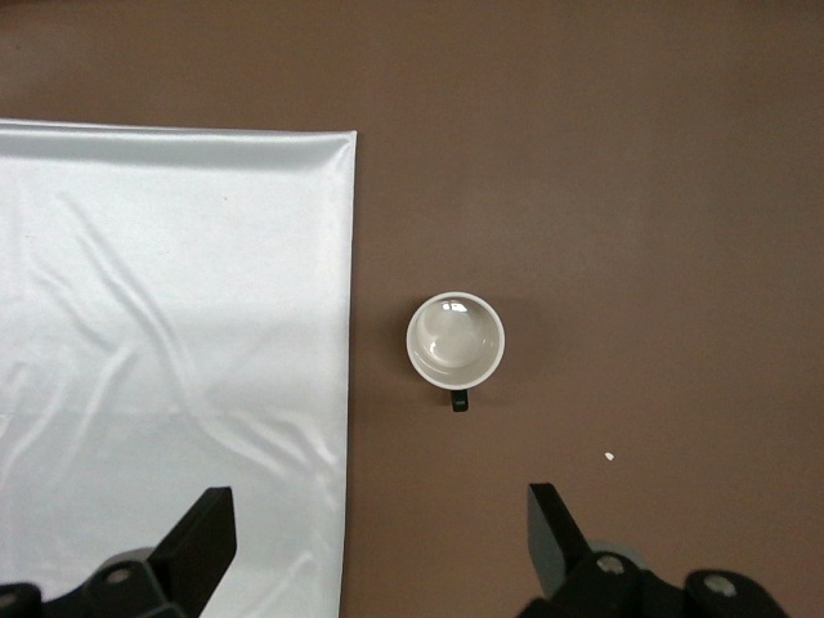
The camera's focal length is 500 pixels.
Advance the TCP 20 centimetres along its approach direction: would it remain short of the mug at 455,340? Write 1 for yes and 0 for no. 1
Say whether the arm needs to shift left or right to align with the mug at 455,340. right
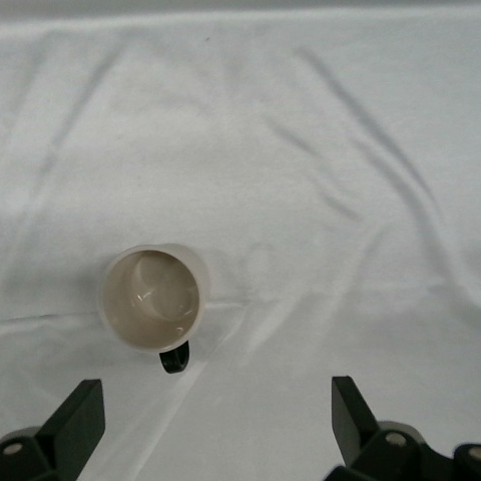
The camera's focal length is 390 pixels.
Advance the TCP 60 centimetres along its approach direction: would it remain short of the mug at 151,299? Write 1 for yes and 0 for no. 0
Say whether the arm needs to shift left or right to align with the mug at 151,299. left
